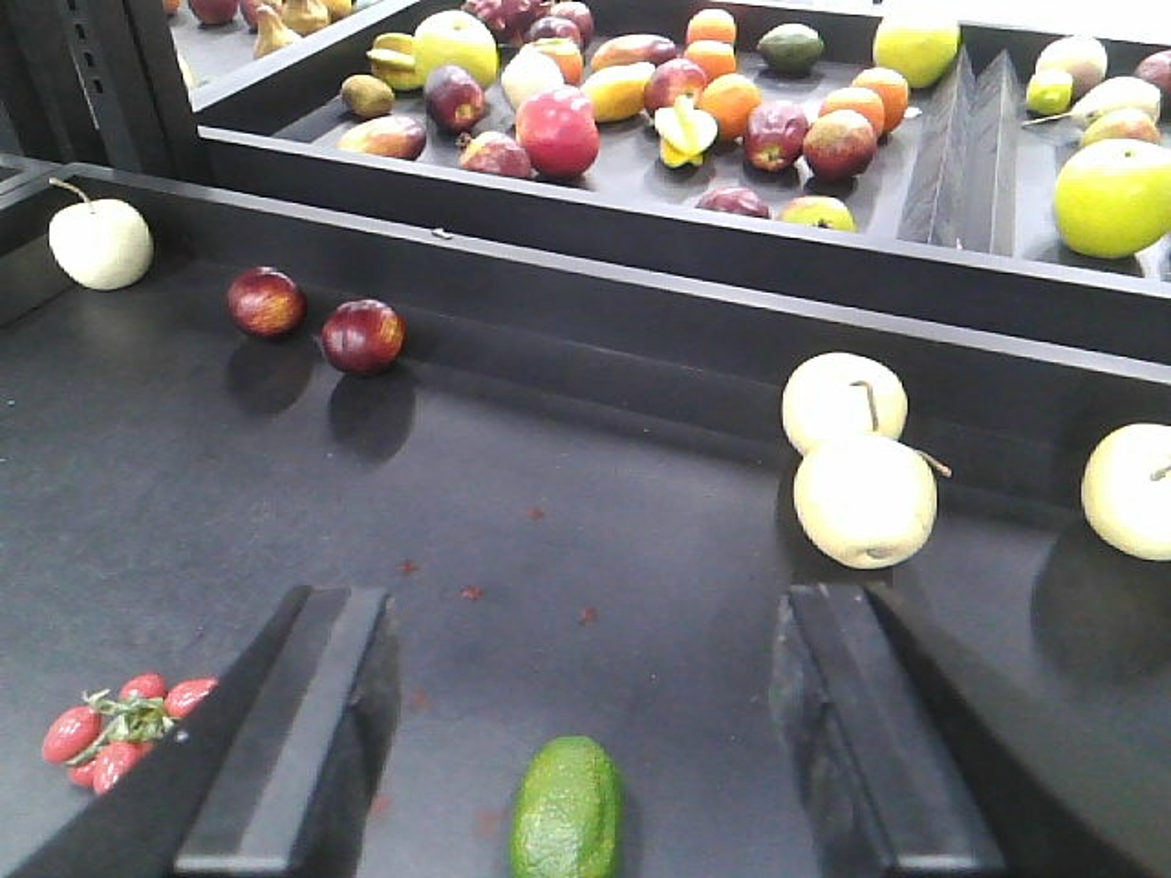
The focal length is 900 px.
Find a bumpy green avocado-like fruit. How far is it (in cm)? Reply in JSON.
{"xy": [569, 809], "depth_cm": 39.6}
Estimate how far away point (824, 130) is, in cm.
98.7
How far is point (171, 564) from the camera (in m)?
0.576
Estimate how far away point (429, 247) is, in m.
0.780
